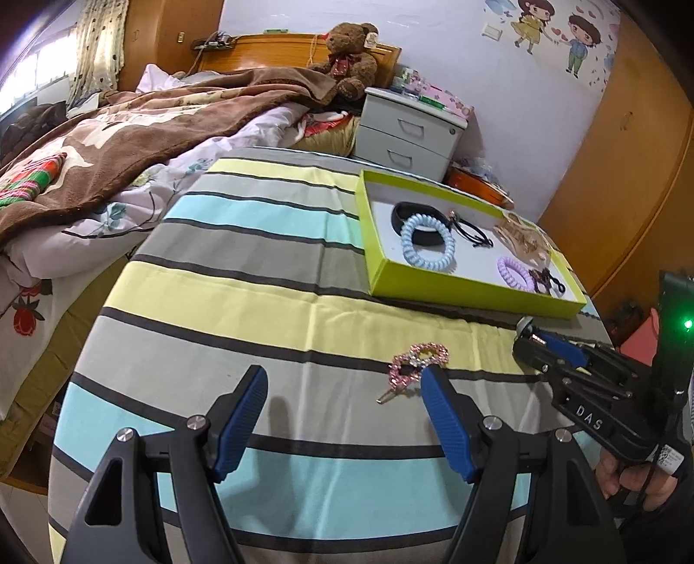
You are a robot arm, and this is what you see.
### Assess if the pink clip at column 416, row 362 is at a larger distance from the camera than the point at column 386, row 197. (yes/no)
No

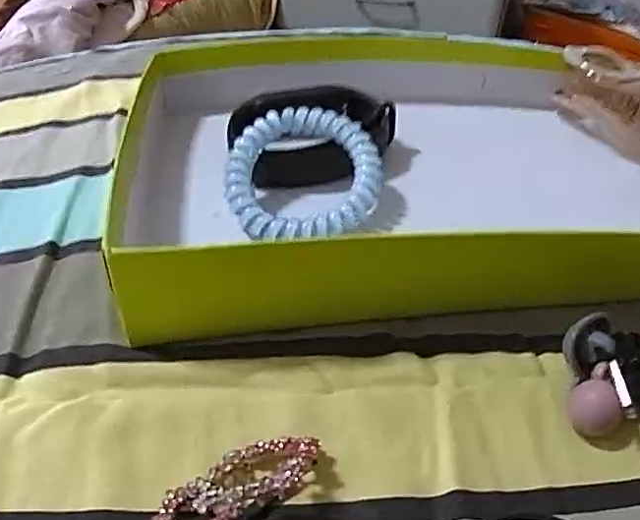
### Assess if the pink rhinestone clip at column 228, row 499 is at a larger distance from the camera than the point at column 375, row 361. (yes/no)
No

